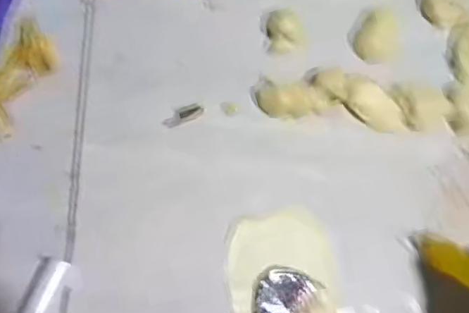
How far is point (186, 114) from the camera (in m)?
0.560
